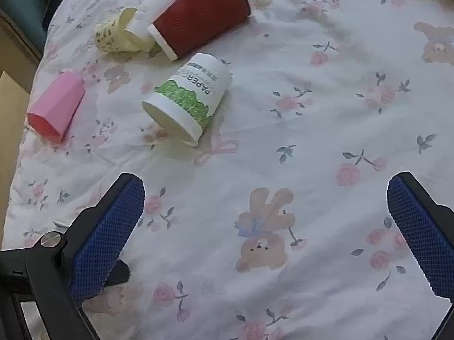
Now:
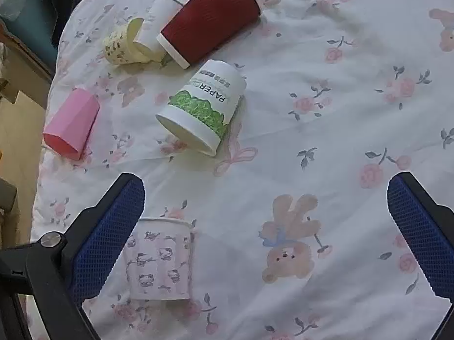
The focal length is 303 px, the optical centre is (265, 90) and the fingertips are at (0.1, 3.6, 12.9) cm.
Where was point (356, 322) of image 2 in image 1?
[329, 314]
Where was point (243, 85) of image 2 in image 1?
[229, 81]
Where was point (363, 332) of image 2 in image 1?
[334, 325]
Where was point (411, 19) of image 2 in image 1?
[396, 30]
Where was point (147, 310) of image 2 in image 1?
[119, 296]
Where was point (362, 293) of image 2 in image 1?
[335, 286]
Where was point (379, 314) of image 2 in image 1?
[351, 308]
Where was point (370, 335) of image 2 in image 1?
[341, 328]
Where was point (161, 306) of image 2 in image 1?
[133, 291]
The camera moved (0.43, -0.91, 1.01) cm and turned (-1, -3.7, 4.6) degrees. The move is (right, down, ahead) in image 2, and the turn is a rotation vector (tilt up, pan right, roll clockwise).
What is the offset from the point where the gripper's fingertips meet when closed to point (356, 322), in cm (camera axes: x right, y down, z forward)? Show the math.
Same point in image 1: (329, 314)
Lens distortion: too large to triangulate
Depth by eye ~ 16.1 cm
Right of the camera ~ 6.5 cm
Down from the camera ~ 16.5 cm
From the fingertips = (right, down, depth) - fingertips = (6.5, 16.5, 16.1) - (0.1, 3.6, 12.9) = (6.4, 12.9, 3.2) cm
Between the fingers? no
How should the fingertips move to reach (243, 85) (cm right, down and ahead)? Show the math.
Same point in image 1: (229, 81)
Lens distortion: small
Without the rotation = (229, 81) rotated by (1, 3.7, -4.6) degrees = (248, 78)
Parallax in y = 78 - 85 = -7 px, too small to triangulate
Depth by eye ~ 31.1 cm
Right of the camera = (x - centre x) * depth / focal length = (243 - 265) * 31.1 / 303 = -2.3 cm
Down from the camera = (y - centre y) * depth / focal length = (85 - 90) * 31.1 / 303 = -0.5 cm
From the fingertips = (right, down, depth) - fingertips = (-2.3, -0.5, 31.1) - (0.1, 3.6, 12.9) = (-2.4, -4.1, 18.2) cm
Between the fingers? no
